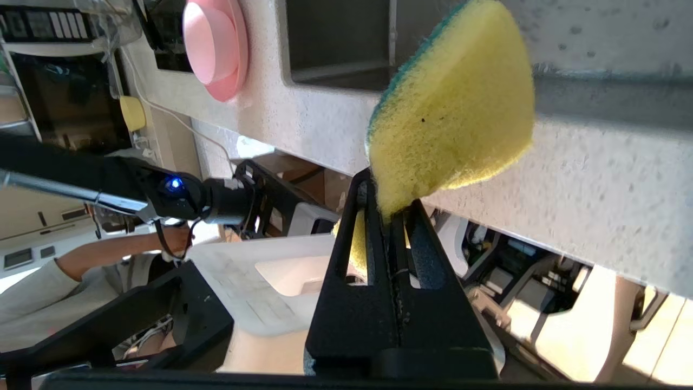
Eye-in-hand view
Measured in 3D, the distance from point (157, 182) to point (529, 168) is 507mm.
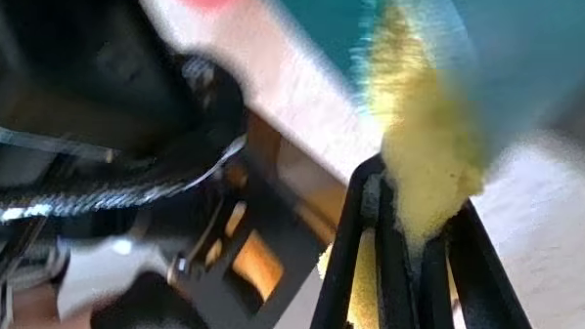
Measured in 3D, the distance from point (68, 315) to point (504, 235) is 942mm.
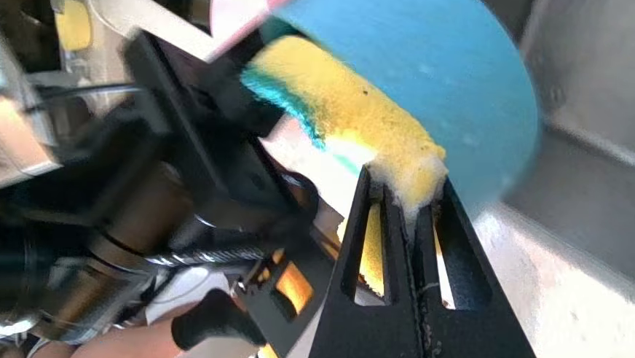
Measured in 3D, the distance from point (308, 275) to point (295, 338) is 77mm.
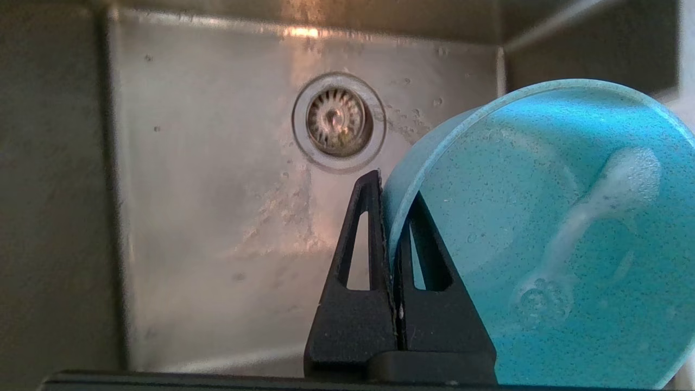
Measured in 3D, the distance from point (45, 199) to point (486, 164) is 270mm.
